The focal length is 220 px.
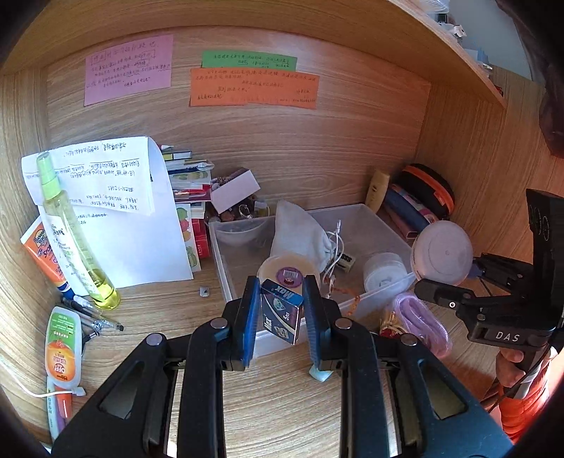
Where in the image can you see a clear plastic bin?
(220, 261)

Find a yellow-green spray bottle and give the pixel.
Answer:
[76,240]

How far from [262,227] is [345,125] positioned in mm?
258

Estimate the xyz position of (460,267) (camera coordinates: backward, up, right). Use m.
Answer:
(-0.137, -0.035, 0.153)

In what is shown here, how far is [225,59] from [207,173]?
0.586 feet

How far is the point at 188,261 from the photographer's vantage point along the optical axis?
27.0cm

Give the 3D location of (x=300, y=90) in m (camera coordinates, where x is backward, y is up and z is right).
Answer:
(-0.307, 0.228, 0.031)

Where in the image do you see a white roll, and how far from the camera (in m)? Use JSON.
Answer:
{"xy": [382, 273], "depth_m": 0.260}

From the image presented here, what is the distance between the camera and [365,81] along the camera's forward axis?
0.33 m

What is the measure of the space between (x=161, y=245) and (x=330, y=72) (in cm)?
37.7

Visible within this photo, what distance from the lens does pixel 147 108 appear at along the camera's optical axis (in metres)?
0.24

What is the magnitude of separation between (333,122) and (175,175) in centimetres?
29.3

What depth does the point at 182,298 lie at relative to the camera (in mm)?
258

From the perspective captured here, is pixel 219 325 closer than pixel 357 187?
Yes

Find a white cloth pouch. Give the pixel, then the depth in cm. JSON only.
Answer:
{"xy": [300, 233], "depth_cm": 27.7}

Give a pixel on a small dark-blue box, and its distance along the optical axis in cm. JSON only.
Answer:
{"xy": [282, 315], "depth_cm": 11.5}

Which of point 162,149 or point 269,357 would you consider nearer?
point 269,357

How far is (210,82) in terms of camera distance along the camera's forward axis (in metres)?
0.25

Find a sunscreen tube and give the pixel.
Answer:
(42, 254)

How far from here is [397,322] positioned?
0.23 metres

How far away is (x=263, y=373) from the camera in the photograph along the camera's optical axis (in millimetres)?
194

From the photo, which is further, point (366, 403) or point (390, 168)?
point (390, 168)

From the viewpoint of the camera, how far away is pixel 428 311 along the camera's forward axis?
24.1cm
